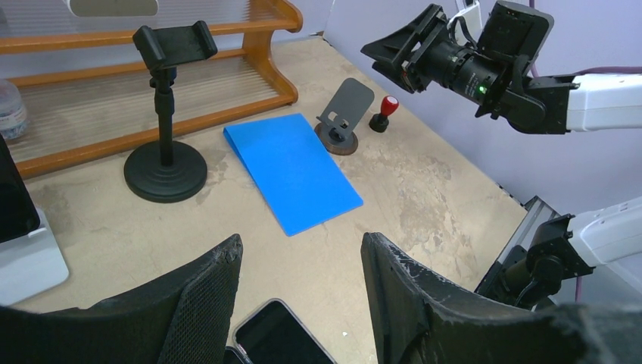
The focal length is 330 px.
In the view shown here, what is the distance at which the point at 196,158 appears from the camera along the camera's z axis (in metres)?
0.500

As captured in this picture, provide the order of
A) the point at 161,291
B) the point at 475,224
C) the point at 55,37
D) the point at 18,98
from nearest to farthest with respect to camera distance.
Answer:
1. the point at 161,291
2. the point at 55,37
3. the point at 18,98
4. the point at 475,224

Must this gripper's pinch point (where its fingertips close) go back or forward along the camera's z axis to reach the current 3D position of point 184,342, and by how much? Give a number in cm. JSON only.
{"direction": "back", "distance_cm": 6.4}

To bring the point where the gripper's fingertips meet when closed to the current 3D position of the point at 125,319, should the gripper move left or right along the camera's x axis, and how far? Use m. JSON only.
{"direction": "left", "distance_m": 0.029}

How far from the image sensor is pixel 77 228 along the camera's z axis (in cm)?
39.3

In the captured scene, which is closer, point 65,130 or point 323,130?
point 65,130

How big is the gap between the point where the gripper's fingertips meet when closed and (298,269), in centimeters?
32.1

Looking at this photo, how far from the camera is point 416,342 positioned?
8.8 centimetres

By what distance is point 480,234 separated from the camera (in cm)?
61.8

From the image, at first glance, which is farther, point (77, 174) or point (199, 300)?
point (77, 174)

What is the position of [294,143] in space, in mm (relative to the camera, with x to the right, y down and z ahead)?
(-58, -76, 595)

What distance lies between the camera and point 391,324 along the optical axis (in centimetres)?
11.1

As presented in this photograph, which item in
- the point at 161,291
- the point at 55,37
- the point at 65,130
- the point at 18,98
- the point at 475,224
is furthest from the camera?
the point at 475,224

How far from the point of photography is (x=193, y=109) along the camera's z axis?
1.910 ft

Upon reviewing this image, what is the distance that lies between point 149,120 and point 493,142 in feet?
2.379

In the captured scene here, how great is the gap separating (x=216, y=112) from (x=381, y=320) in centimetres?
52.9

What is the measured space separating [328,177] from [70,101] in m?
0.429

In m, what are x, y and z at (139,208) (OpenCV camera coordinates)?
(-0.251, 0.031, 0.436)

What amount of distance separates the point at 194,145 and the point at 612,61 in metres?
0.744

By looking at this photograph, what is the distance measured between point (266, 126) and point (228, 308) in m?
0.499

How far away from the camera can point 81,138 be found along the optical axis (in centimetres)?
47.3

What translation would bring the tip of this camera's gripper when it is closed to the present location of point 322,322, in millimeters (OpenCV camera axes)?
(4, 152, 270)

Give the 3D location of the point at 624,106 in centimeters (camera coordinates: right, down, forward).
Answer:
(31.6, -8.3, 34.1)

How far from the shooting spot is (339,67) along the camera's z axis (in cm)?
84.9

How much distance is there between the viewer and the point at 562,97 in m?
0.362

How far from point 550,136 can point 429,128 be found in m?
0.252

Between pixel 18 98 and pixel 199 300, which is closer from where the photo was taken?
pixel 199 300
